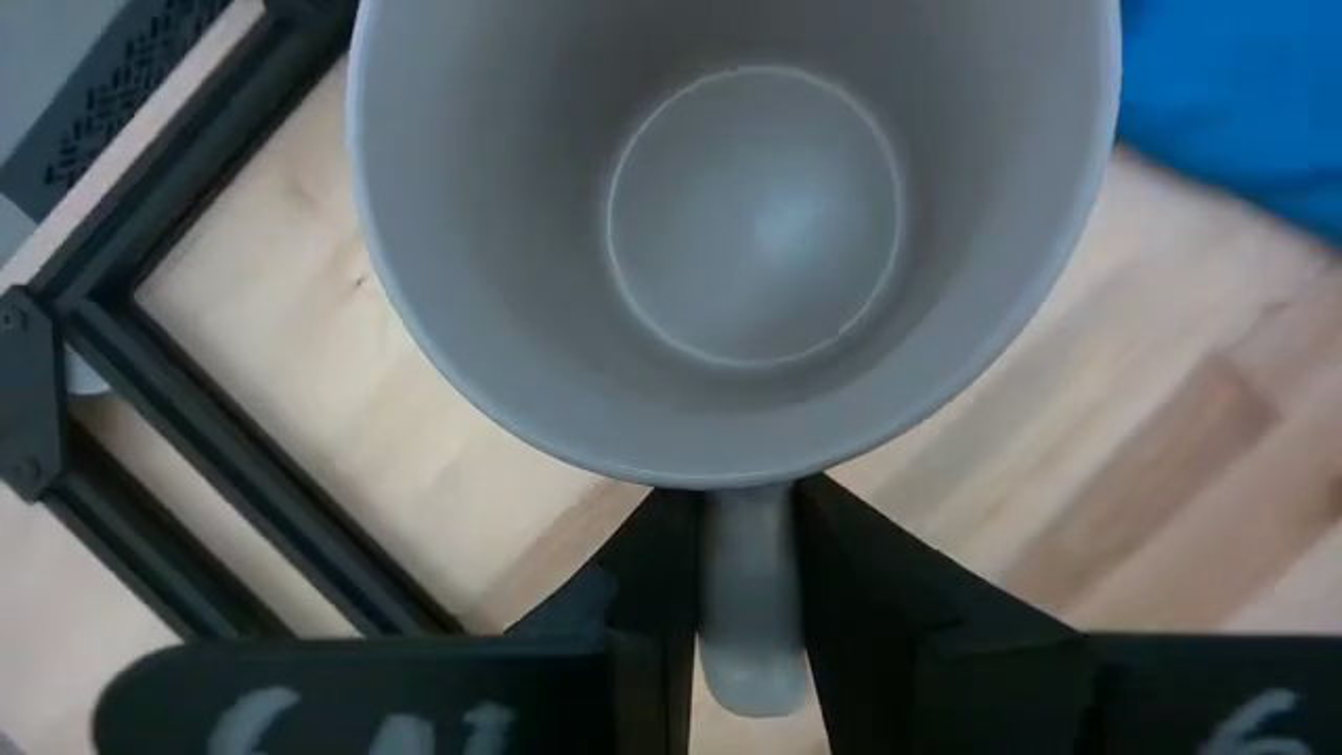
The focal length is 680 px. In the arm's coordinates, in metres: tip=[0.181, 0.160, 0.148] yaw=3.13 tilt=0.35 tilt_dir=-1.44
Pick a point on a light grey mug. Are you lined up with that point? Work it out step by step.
Light grey mug: pixel (724, 206)
Where the gripper would land: (740, 502)
Gap right in the picture ≈ -0.003 m
Gap up in the picture ≈ 0.051 m
Picture right, in the arm's axes = (cos(yaw), sin(yaw)) = (cos(3.13), sin(3.13)) = (-1.000, 0.012)
Picture up, in the arm's axes = (-sin(yaw), cos(yaw)) = (-0.012, -1.000)
Move = gap right × picture right + gap up × picture up = -0.003 × (-1.000, 0.012) + 0.051 × (-0.012, -1.000) = (0.002, -0.051) m
Target = tip + move = (0.181, 0.160) + (0.002, -0.051) = (0.183, 0.109) m
Distance to move = √(0.002² + (-0.051)²) = 0.051 m
Lined up (within 0.02 m)? 0.051 ≥ 0.02, so no
